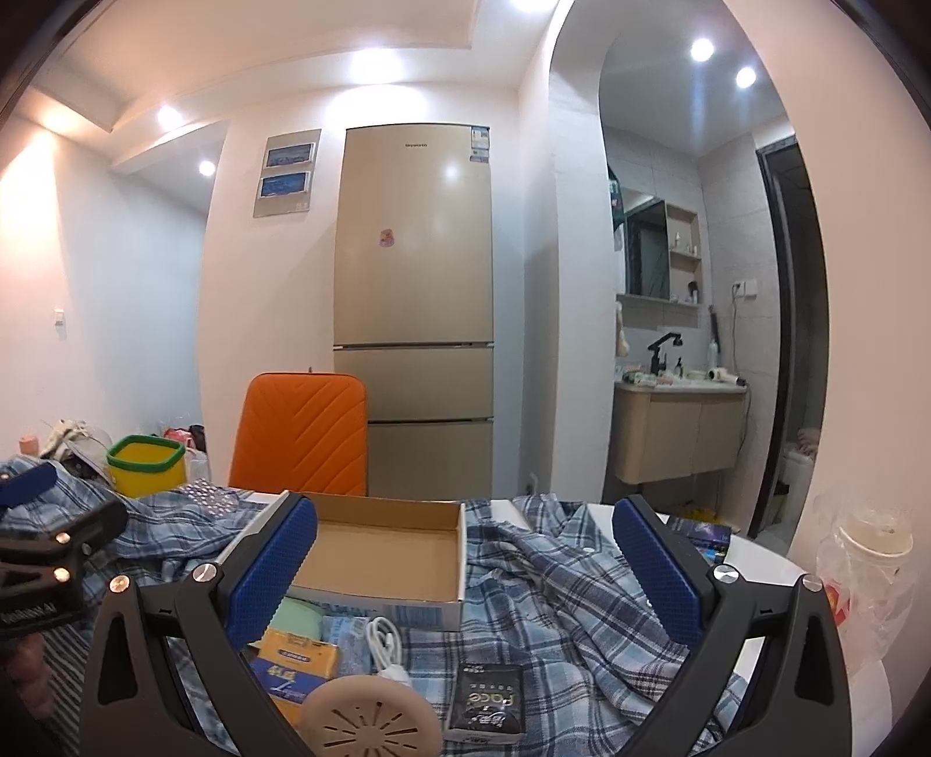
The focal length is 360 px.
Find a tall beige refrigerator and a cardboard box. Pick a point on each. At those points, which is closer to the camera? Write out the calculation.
Tall beige refrigerator: pixel (412, 287), depth ≈ 108.1 cm
Cardboard box: pixel (393, 558), depth ≈ 36.4 cm
Comparison: 36.4 < 108.1
Closer: cardboard box
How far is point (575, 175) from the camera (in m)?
1.151
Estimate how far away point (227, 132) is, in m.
1.297
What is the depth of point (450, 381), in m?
1.135
